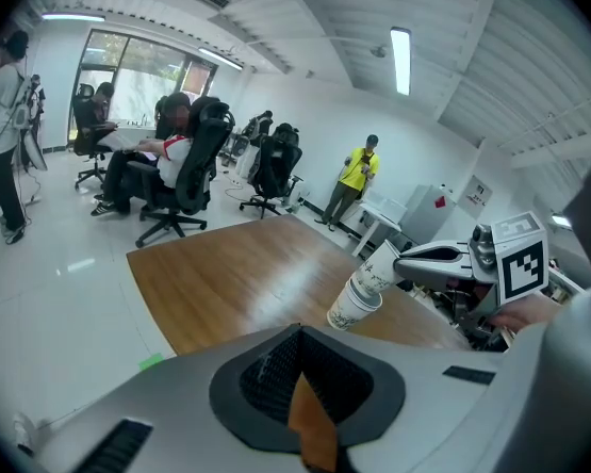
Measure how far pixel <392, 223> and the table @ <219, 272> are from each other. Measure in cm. 214.6 centimeters.
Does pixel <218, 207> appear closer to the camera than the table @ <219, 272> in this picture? No.
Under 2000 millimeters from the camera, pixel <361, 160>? No.
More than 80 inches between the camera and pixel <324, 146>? Yes.
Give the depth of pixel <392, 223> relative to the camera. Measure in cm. 190.2 centimeters.
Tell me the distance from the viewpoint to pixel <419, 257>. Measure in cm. 19.7 centimeters.
